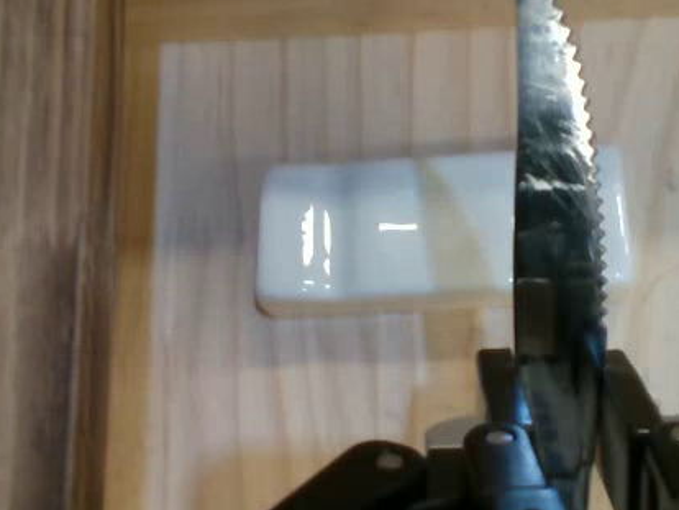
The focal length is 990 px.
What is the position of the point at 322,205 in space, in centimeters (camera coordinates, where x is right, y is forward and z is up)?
(-0.5, 27.9, 1.4)

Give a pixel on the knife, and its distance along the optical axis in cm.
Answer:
(555, 195), 16.7 cm

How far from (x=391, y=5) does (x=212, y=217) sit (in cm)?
8.4

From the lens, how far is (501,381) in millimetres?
162

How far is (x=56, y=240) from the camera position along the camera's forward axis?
19.7cm

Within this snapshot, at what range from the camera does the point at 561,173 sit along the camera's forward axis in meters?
0.17

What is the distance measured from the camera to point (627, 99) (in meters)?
0.29

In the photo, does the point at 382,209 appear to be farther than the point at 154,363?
No

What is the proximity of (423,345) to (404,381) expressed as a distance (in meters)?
0.01

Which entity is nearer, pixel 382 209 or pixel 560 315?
pixel 560 315

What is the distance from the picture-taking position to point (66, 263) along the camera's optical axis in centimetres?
19.6

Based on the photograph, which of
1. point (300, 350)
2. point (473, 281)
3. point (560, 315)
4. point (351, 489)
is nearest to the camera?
point (351, 489)

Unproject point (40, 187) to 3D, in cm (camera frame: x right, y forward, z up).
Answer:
(-5.9, 19.9, 1.3)

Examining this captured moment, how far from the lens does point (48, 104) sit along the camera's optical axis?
0.20 metres

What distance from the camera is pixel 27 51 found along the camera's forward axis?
205mm

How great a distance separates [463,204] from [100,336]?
0.376 feet

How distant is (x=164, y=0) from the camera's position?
0.942ft

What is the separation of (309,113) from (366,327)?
2.74 inches
